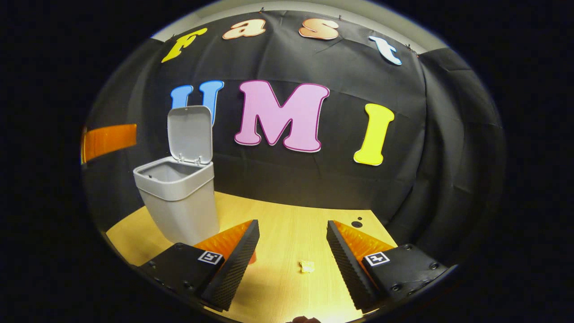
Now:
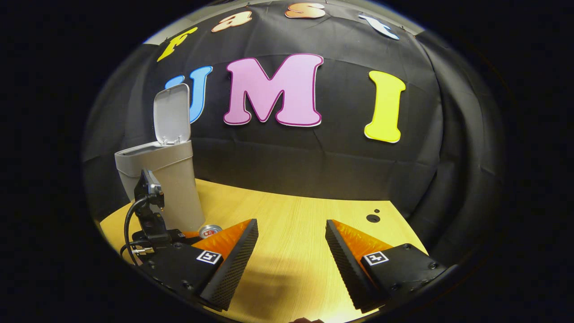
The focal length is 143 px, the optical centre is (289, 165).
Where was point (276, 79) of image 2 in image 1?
[286, 107]
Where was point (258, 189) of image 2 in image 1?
[260, 199]
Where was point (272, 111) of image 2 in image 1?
[280, 137]
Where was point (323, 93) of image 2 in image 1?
[325, 123]
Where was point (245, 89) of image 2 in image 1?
[257, 112]
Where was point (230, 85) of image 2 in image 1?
[242, 106]
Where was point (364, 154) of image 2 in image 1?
[352, 173]
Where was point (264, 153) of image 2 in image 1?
[269, 170]
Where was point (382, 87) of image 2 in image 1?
[374, 119]
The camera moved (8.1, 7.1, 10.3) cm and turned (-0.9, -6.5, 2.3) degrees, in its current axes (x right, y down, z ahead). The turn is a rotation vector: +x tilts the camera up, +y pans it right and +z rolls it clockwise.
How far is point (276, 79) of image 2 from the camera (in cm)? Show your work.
Same point in image 1: (286, 107)
Lens distortion: too large to triangulate
Depth ≈ 40.5 cm
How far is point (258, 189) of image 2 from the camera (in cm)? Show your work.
Same point in image 1: (260, 199)
Lens distortion: too large to triangulate
Depth ≈ 62.3 cm
